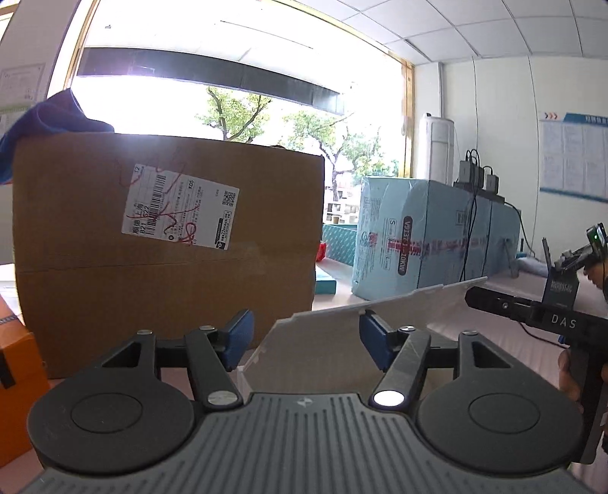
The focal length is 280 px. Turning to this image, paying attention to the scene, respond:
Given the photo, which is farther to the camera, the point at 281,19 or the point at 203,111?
the point at 203,111

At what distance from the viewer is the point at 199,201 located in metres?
0.309

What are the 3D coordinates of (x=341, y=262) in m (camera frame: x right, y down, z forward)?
(0.127, 0.051, 0.994)

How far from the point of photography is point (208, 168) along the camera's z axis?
309mm

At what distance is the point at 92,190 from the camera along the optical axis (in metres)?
0.232

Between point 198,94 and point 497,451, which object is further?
point 198,94

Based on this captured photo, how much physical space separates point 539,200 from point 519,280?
1.822 metres

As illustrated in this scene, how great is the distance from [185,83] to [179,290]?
3681 millimetres

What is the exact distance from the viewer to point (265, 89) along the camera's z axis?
3.595 metres

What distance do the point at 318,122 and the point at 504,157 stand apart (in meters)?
2.905

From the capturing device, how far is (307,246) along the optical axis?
417mm

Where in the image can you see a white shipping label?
(180, 208)

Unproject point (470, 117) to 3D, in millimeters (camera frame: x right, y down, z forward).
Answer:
(1755, -1388, 2417)

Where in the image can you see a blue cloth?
[49, 122]

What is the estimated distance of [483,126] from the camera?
2.324 m

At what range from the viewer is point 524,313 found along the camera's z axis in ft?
0.555

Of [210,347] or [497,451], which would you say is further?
[210,347]

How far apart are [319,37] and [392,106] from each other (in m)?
1.256

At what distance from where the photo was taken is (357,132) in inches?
161.69
